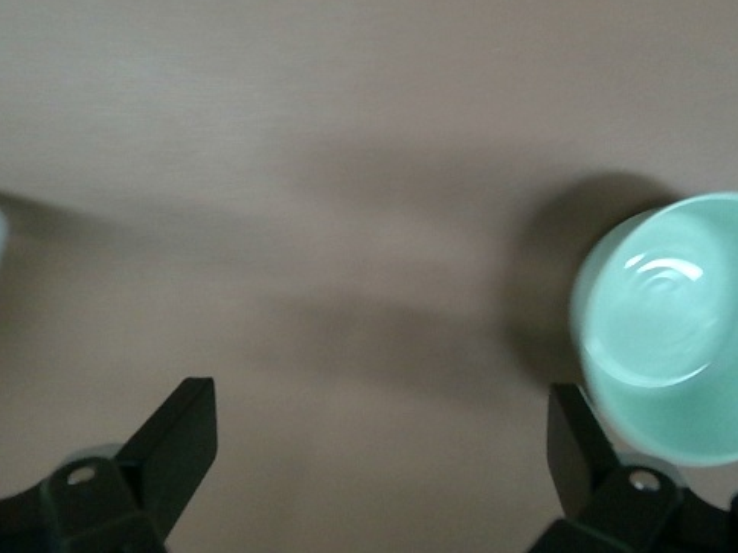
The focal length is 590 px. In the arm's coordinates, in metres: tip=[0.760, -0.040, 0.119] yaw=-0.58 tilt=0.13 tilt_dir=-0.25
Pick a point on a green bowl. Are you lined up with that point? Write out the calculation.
Green bowl: at (708, 302)
Going straight down, the gripper lands at: (368, 313)
Offset right in the picture ≈ 0.173 m
Offset up in the picture ≈ -0.003 m
Picture right, in the arm's axes = (cos(yaw), sin(yaw)) = (cos(-0.58), sin(-0.58)) = (0.836, -0.548)
Picture up, in the arm's axes = (-sin(yaw), cos(yaw)) = (0.548, 0.836)
Move = offset right × picture right + offset up × picture up = 0.173 × (0.836, -0.548) + (-0.003) × (0.548, 0.836) = (0.143, -0.097) m
Target = tip + move = (0.760, -0.040) + (0.143, -0.097) = (0.903, -0.137) m
Length of the move = √(0.143² + (-0.097)²) = 0.173 m
Lined up (within 0.02 m)? 0.173 ≥ 0.02, so no
